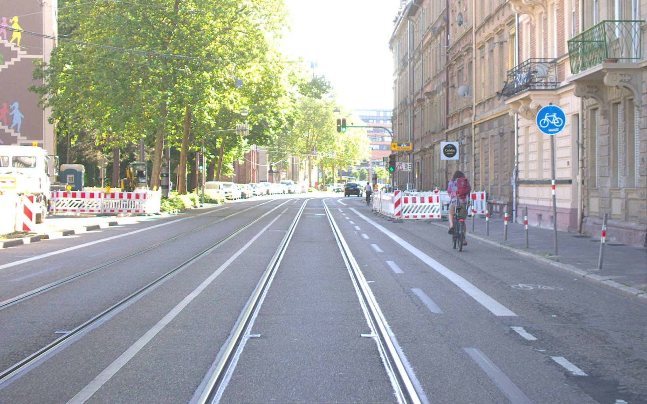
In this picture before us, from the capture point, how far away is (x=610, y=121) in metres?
29.6

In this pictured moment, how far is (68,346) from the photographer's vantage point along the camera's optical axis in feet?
34.9

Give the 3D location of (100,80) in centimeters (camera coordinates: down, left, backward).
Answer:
(-560, 1058, -5533)

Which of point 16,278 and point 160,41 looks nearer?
point 16,278

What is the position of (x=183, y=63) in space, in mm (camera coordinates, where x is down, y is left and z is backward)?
(-6030, 6263, -52264)

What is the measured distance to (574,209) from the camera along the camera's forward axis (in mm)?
34079

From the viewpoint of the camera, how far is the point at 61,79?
177ft

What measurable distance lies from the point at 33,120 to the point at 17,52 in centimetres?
345

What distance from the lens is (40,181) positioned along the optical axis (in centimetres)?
3242

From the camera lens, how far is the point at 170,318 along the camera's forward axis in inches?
508

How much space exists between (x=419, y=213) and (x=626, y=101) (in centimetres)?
1786

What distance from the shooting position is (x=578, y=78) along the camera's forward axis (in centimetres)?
2912

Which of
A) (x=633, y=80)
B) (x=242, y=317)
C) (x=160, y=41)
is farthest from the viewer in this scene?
(x=160, y=41)

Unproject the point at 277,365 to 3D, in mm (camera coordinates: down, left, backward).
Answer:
(1430, 374, -9909)

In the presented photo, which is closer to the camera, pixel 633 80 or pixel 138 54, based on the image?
pixel 633 80

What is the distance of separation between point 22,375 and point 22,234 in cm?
2199

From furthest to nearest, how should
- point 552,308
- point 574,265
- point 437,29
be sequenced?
1. point 437,29
2. point 574,265
3. point 552,308

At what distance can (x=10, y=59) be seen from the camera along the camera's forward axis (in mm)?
57189

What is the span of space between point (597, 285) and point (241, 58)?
39.1 metres

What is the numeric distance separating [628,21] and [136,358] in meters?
18.5

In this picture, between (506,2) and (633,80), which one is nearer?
(633,80)

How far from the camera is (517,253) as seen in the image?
25.8 metres

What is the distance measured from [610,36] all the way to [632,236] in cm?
562
